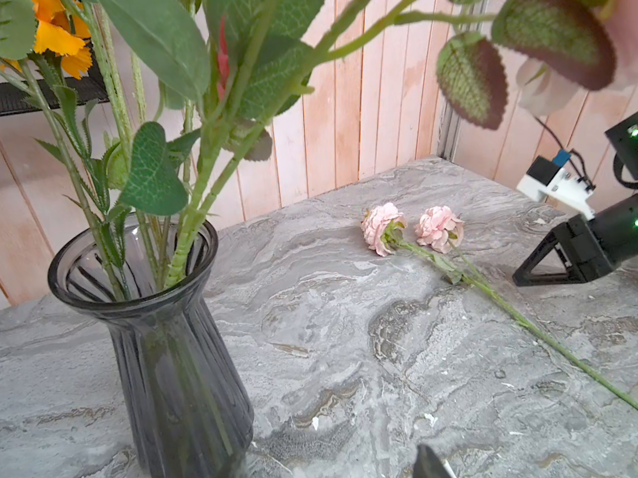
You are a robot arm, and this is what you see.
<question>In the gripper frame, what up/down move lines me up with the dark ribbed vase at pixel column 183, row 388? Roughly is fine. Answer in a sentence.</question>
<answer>For the arm to point straight at the dark ribbed vase at pixel column 183, row 388, its up/down shift in gripper coordinates is 0.11 meters down.</answer>
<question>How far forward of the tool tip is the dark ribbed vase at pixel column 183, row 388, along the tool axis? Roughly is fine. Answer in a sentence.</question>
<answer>The dark ribbed vase at pixel column 183, row 388 lies ahead of the gripper tips, along the gripper axis, by 0.13 meters.</answer>
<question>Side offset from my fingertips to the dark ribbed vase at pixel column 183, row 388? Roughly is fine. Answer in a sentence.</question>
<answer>Taken left-right from the claw, the dark ribbed vase at pixel column 183, row 388 is located 0.10 meters to the left.</answer>
